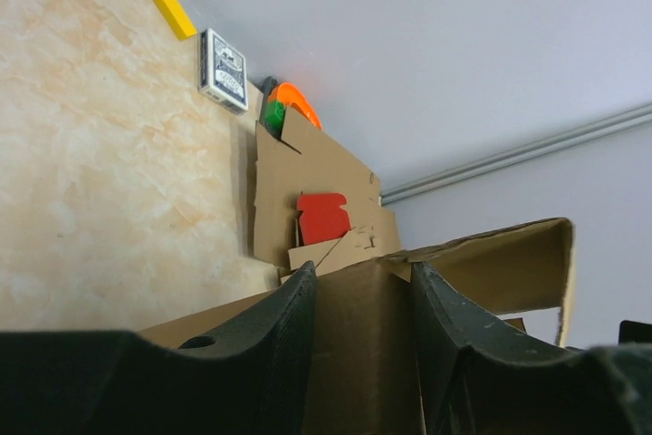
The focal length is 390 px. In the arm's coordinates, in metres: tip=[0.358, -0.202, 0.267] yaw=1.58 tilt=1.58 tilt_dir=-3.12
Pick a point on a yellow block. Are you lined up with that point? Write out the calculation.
Yellow block: pixel (177, 20)
Where the gripper would land if lowered straight down: (365, 268)
Offset right in the picture ≈ -0.046 m
Offset up in the picture ≈ 0.384 m
Picture right, in the arm's axes = (cos(yaw), sin(yaw)) = (cos(1.58), sin(1.58)) = (-0.009, 1.000)
Picture up, in the arm's axes = (-sin(yaw), cos(yaw)) = (-1.000, -0.009)
Move = offset right × picture right + offset up × picture up = -0.046 × (-0.009, 1.000) + 0.384 × (-1.000, -0.009) = (-0.384, -0.049) m
New position = tip + move = (0.358, -0.202) + (-0.384, -0.049) = (-0.026, -0.251) m
Distance to move = √((-0.384)² + (-0.049)²) = 0.387 m
Lined up (within 0.02 m)? 0.387 ≥ 0.02, so no
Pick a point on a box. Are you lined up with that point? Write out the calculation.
Box: pixel (222, 61)
Where the gripper would land if lowered straight down: (365, 268)
Offset right in the picture ≈ 0.018 m (measured in the arm's xy plane; from this camera angle, the point appears left of the landing spot)
Offset up in the picture ≈ 0.391 m
Picture right, in the arm's axes = (cos(yaw), sin(yaw)) = (cos(1.58), sin(1.58)) = (-0.009, 1.000)
Picture up, in the arm's axes = (-sin(yaw), cos(yaw)) = (-1.000, -0.009)
Move = offset right × picture right + offset up × picture up = 0.018 × (-0.009, 1.000) + 0.391 × (-1.000, -0.009) = (-0.391, 0.014) m
New position = tip + move = (0.358, -0.202) + (-0.391, 0.014) = (-0.033, -0.188) m
Distance to move = √((-0.391)² + 0.014²) = 0.391 m
Lined up (within 0.02 m)? 0.391 ≥ 0.02, so no
